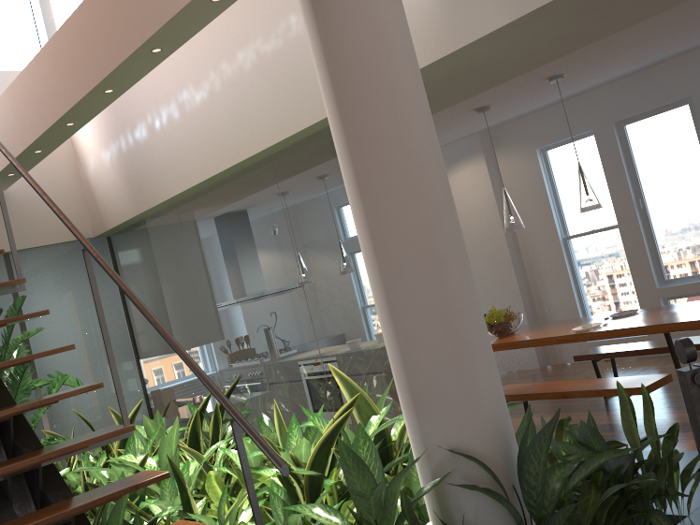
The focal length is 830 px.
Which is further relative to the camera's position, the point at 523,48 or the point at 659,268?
the point at 659,268

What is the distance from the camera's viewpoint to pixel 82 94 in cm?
416

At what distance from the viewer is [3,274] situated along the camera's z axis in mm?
5960

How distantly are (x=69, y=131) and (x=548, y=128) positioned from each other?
5.41 meters

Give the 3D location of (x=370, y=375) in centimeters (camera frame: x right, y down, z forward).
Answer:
(10, 58, 428)

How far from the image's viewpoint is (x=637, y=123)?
313 inches

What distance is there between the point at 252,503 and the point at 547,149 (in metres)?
7.09

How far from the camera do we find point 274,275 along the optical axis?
4785mm

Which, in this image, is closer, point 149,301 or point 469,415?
point 469,415

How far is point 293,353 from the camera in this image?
478 cm

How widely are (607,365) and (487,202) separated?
2.24m

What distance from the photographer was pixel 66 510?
2.63 m

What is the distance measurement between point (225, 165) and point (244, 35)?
76cm

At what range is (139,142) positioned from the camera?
17.9 ft

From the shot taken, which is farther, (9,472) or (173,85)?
(173,85)

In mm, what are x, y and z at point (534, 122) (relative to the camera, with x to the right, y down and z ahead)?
(1974, -1499, 8774)

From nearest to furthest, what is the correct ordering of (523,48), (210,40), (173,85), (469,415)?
(469,415) → (523,48) → (210,40) → (173,85)

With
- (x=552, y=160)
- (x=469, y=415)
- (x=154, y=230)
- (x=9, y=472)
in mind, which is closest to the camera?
(x=469, y=415)

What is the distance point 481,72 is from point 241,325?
2.26m

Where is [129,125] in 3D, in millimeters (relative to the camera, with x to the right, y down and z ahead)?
(-1466, -910, 5526)

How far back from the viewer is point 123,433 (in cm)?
297

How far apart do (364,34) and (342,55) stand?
0.09 m

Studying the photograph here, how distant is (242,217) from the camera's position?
493cm
